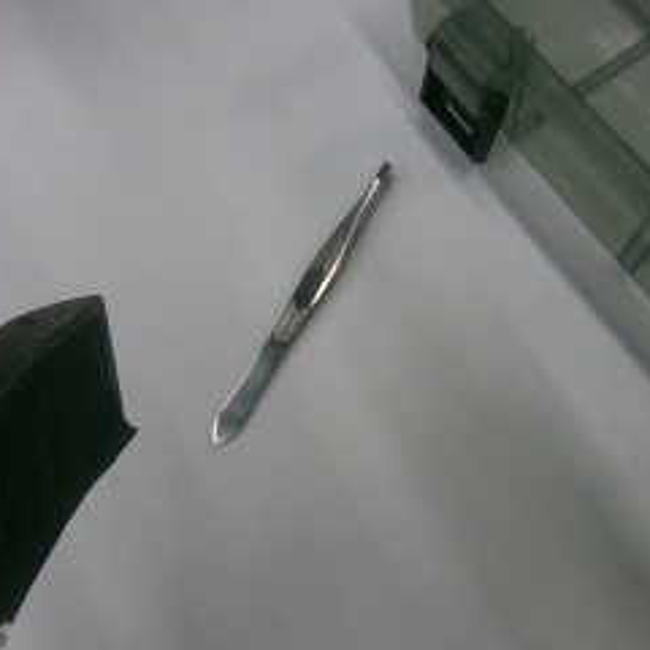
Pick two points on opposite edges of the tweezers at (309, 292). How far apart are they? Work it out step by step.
Real span ≈ 9.0 cm
Edges: (217, 441), (389, 166)
Span in pixels = √((389 - 217)² + (441 - 166)²) = 324 px
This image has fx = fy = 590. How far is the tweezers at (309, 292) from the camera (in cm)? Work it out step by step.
Depth = focal length × real span / span in pixels = 590 × 9.0 / 324 = 16.4 cm
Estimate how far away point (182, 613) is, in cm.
14.7
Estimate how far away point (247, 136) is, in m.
0.18
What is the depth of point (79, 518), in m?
0.16
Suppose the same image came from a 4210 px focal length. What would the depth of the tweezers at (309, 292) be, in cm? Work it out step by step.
Depth = focal length × real span / span in pixels = 4210 × 9.0 / 324 = 116.9 cm
